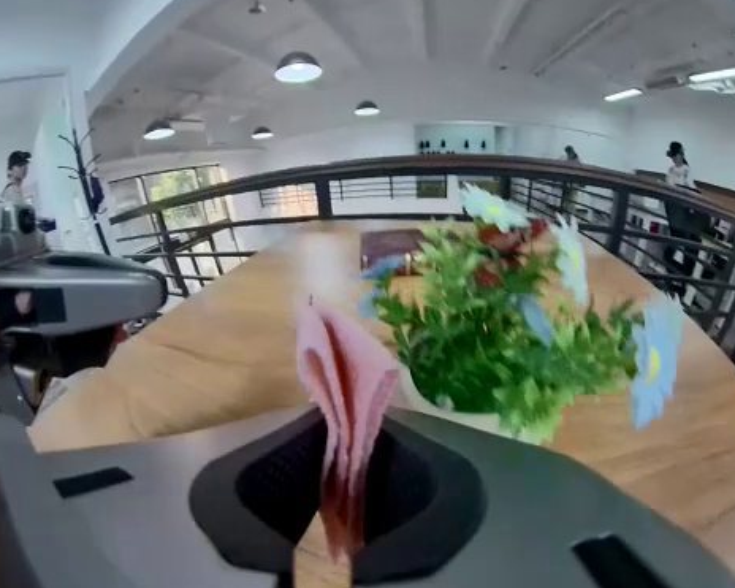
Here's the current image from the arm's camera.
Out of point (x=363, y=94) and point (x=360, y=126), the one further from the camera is point (x=360, y=126).
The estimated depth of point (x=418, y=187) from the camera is 543.9 centimeters.
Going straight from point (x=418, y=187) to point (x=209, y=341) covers 595.1 centimeters.
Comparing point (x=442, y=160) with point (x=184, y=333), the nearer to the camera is point (x=184, y=333).
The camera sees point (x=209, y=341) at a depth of 29.3 centimeters.
